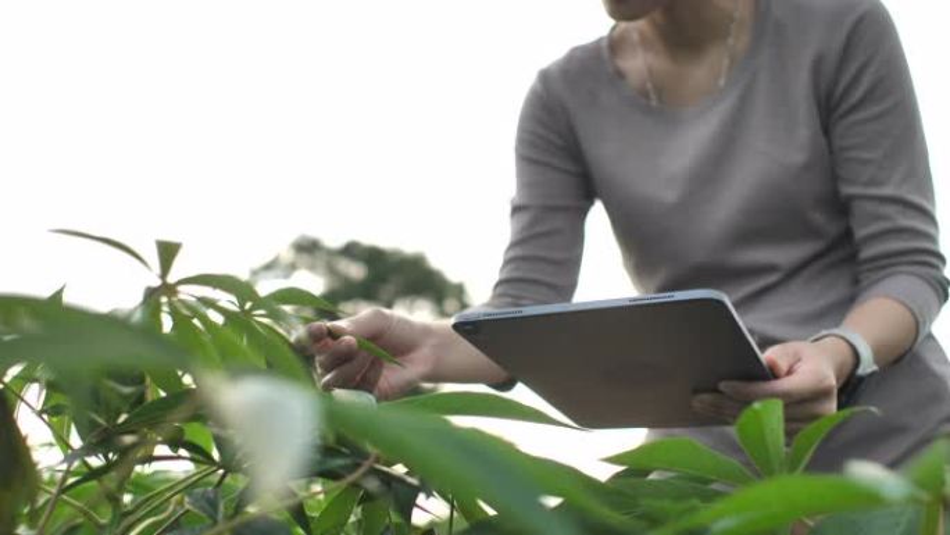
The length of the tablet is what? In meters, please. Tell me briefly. around 0.26m
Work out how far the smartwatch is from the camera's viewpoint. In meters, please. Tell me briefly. Maybe 2.08m.
